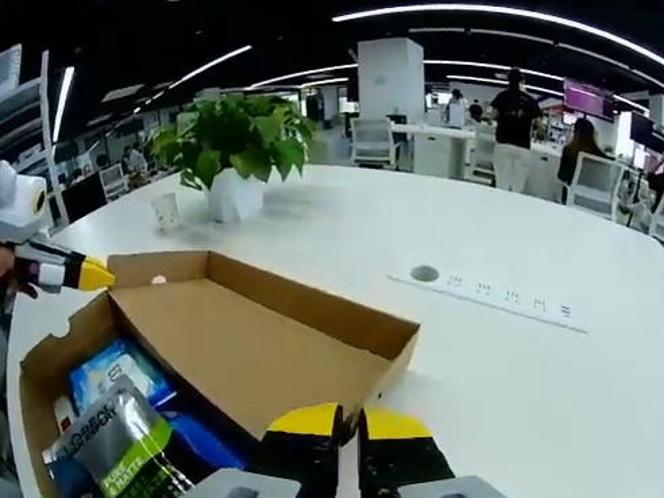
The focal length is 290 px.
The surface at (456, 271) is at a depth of 0.39 m.
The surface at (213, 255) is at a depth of 0.36 m.
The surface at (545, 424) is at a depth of 0.16 m.
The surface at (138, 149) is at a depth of 5.08 m.
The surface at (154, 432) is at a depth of 0.13 m.
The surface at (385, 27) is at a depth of 3.91 m.
